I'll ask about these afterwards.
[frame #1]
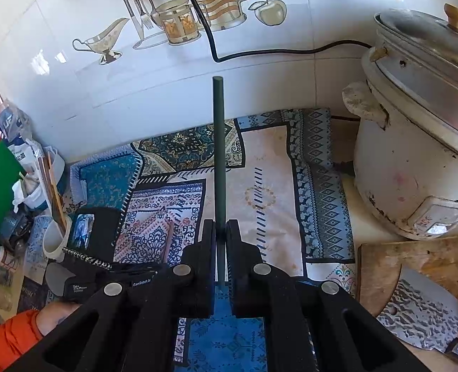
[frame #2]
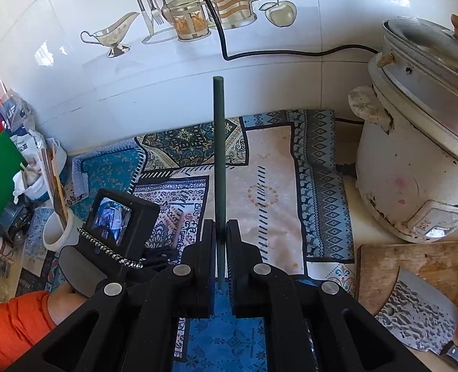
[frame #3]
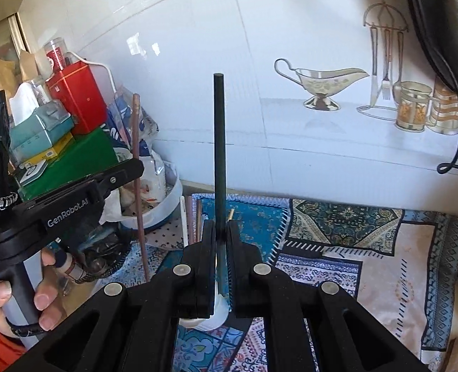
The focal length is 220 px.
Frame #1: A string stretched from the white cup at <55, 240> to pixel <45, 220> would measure 20.7 centimetres.
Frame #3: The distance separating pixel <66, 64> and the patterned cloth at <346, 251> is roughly 79.9 centimetres.
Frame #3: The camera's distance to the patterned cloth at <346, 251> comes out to 37.3 centimetres.
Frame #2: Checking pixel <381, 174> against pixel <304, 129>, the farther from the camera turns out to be pixel <304, 129>.
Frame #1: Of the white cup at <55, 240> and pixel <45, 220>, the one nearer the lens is the white cup at <55, 240>.
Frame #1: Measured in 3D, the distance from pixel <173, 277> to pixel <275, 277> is 3.8 centimetres.
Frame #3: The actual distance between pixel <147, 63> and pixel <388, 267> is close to 61.7 centimetres.
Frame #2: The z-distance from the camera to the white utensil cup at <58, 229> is 33.5 centimetres.
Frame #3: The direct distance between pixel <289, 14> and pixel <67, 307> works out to 74.8 centimetres.
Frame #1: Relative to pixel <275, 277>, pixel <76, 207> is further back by 39.6 centimetres.
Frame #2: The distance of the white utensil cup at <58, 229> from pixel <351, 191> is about 56.2 centimetres.
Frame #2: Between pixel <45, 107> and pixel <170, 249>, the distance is 50.5 centimetres.
